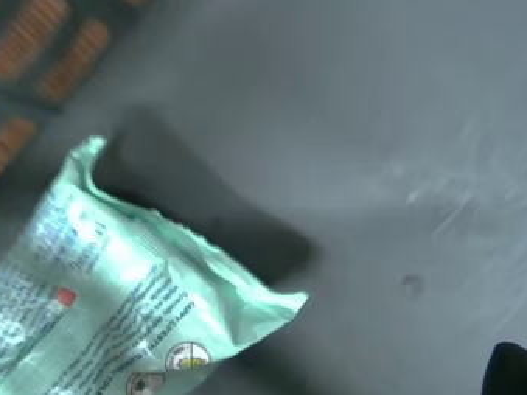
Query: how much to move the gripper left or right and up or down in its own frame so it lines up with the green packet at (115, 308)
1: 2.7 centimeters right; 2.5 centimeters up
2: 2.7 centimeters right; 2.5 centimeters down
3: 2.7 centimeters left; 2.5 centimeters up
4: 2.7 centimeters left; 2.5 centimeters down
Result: 4
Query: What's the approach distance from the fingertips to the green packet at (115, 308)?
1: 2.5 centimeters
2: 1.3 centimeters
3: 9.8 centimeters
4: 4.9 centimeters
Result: 4
